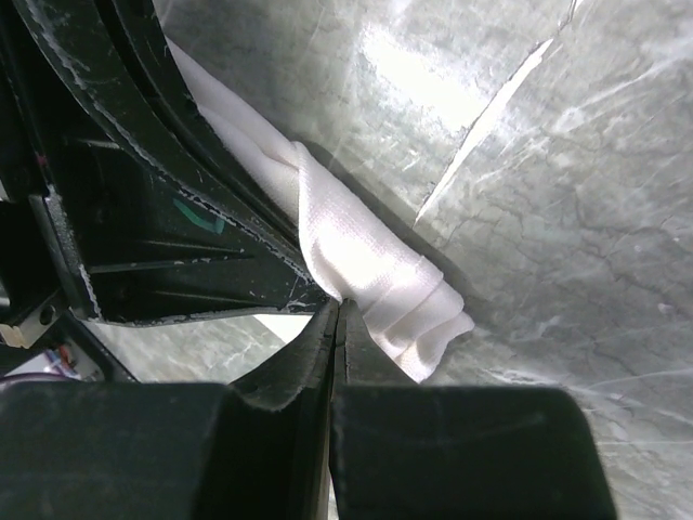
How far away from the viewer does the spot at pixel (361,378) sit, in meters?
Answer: It's roughly 0.080 m from the lens.
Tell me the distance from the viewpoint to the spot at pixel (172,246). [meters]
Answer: It's roughly 0.137 m from the lens.
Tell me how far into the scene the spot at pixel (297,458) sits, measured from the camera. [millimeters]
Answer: Roughly 55 mm.
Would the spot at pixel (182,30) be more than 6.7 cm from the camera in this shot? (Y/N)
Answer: Y
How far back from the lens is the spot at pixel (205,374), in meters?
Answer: I'd say 0.297 m.
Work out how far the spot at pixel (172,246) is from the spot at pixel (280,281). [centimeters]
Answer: It's about 3.7 cm.
